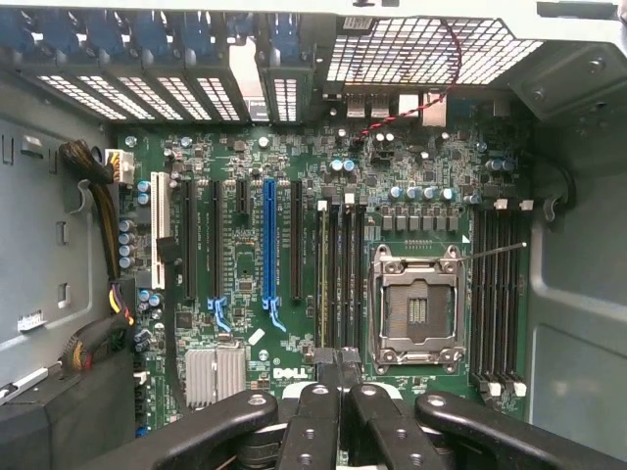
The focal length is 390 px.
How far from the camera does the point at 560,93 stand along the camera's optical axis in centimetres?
22.3

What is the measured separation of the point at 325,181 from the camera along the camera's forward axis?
0.978 feet

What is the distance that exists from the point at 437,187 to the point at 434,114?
0.059m

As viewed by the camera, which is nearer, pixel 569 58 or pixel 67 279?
pixel 569 58

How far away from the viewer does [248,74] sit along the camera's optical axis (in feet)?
0.658

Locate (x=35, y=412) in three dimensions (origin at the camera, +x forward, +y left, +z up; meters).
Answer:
(0.179, 0.130, -0.081)

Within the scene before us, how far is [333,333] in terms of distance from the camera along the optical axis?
0.986 feet

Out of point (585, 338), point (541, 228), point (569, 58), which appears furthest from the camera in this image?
point (541, 228)

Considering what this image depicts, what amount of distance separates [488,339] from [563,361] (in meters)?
0.053

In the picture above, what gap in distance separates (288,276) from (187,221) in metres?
0.086

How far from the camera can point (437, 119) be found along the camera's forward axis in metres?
0.271

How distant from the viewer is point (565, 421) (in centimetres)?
27.1

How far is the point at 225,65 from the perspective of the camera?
188 millimetres

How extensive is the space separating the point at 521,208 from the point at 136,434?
344mm

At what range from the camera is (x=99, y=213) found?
0.276 meters

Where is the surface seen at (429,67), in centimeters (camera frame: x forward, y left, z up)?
(23.5, -7.2, 10.6)

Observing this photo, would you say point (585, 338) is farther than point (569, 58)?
Yes

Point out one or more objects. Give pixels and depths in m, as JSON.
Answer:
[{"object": "empty processor socket", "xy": [417, 309], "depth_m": 0.304}]
